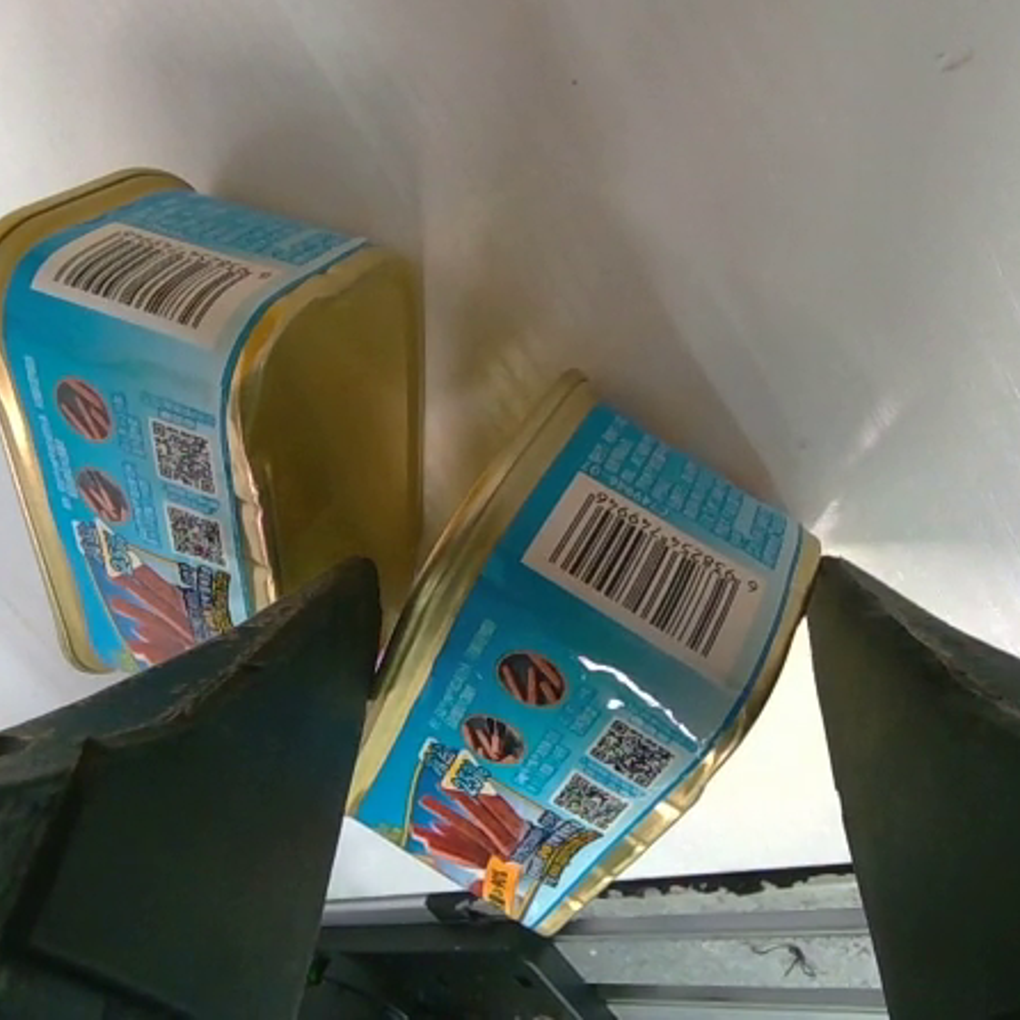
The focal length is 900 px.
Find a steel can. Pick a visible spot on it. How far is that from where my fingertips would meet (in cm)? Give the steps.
Where the fingertips would meet: pixel (593, 572), depth ~ 14.9 cm
Steel can: pixel (197, 362), depth ~ 12.6 cm
Ahead = object depth - fingertip depth = 12.6 - 14.9 = -2.3 cm
Right of the fingertips ~ -5.6 cm
Down from the fingertips ~ -3.2 cm
Straight-line distance = sqrt(ahead**2 + right**2 + down**2) = sqrt((-2.3)**2 + (-5.6)**2 + (-3.2)**2) = 6.8 cm
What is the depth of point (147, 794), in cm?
7.1
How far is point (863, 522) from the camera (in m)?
0.154
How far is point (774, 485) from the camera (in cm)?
15.7
